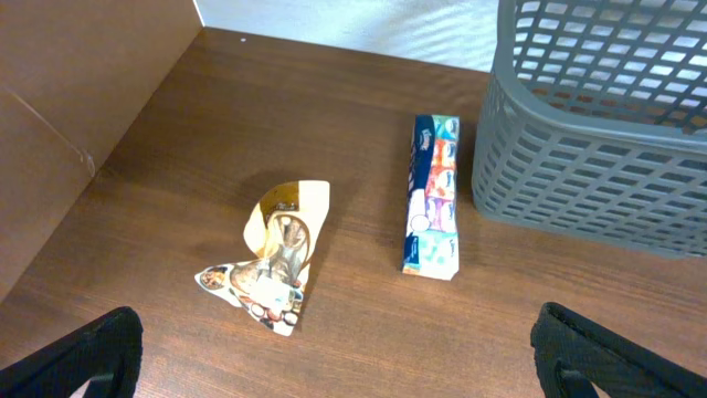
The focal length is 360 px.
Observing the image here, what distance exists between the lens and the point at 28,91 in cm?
48.2

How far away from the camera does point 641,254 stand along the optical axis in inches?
21.08

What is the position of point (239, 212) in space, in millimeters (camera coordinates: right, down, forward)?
(-186, 21, 577)

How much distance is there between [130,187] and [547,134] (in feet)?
2.04

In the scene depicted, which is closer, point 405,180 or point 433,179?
point 433,179

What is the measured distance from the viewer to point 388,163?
0.62 metres

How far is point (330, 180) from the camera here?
1.986 ft

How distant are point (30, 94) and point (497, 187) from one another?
2.121ft

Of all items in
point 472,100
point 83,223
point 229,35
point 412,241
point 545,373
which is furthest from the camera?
point 229,35

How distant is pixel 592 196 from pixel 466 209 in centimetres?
18.4

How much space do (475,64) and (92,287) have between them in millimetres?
776

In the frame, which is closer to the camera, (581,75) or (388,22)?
(581,75)

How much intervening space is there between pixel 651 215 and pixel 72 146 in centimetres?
82.2

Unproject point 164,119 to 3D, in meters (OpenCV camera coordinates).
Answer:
(-0.362, -0.151, 0.676)

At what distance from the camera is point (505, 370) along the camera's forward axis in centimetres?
46.2

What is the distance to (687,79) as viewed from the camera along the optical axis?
557mm

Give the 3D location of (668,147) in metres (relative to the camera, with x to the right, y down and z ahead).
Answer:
(0.266, -0.044, 0.301)

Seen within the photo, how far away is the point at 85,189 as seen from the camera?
1.973 ft

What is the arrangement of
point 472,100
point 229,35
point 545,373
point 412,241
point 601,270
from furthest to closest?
point 229,35, point 472,100, point 601,270, point 412,241, point 545,373

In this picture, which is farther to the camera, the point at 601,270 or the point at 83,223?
the point at 83,223

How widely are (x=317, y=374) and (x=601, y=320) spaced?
39.5cm

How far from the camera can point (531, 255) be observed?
53.6 centimetres

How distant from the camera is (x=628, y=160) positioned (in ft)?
1.12
